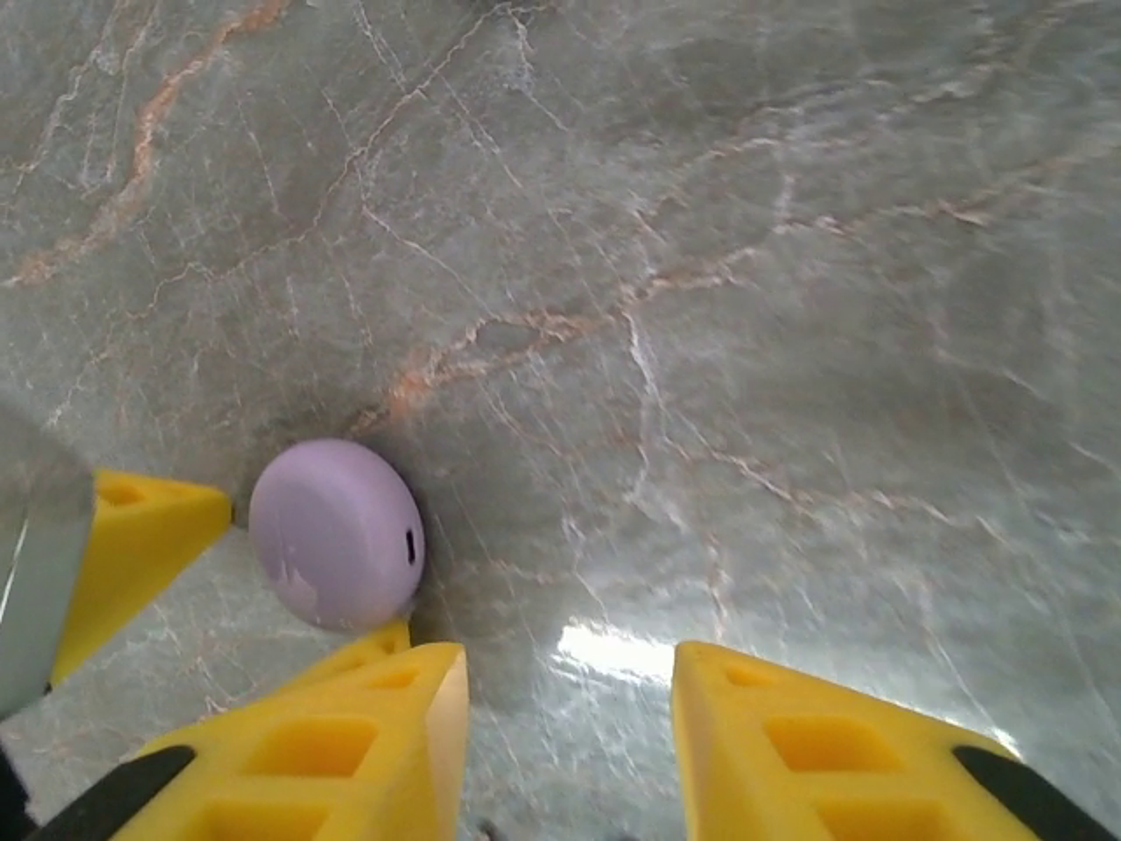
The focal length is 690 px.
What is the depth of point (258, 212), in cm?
18.0
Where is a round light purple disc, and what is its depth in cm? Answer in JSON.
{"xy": [337, 535], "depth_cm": 16.4}
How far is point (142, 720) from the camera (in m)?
0.260
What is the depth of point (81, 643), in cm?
16.5
